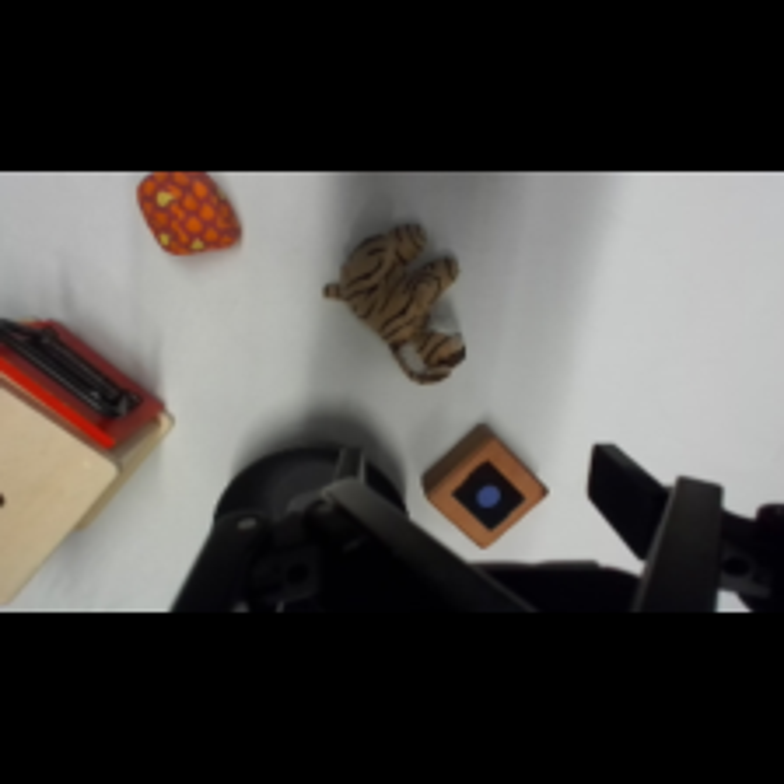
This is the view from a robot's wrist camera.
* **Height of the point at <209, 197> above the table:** 1.8in
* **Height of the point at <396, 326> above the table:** 2.1in
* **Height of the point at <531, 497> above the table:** 1.4in
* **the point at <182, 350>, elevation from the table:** 0.0in
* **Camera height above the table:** 15.8in
